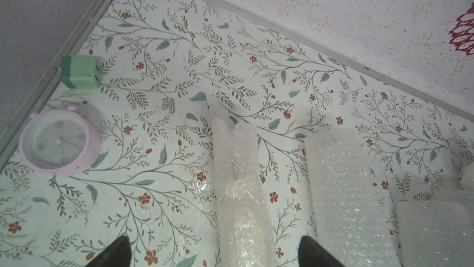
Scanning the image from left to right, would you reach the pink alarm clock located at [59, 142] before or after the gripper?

before

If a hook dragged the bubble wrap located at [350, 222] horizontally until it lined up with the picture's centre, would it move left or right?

left

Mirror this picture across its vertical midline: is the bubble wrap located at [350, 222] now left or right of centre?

left

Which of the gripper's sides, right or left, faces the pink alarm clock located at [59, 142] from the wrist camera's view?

left

